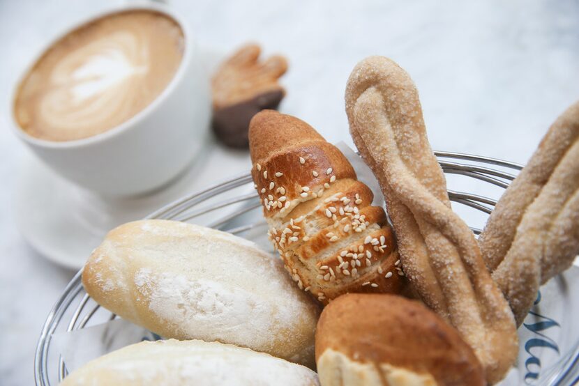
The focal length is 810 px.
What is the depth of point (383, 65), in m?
0.335
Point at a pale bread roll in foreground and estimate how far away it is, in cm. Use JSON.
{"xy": [188, 366], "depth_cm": 31.3}
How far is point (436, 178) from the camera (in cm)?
33.0
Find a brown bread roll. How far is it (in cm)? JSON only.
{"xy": [320, 212], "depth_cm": 33.3}
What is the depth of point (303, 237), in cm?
33.4
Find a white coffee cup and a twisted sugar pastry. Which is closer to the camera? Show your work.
White coffee cup: at (138, 135), depth ≈ 43.9 cm
Twisted sugar pastry: at (426, 212), depth ≈ 32.1 cm
Depths: 32.1 < 43.9
Closer: twisted sugar pastry
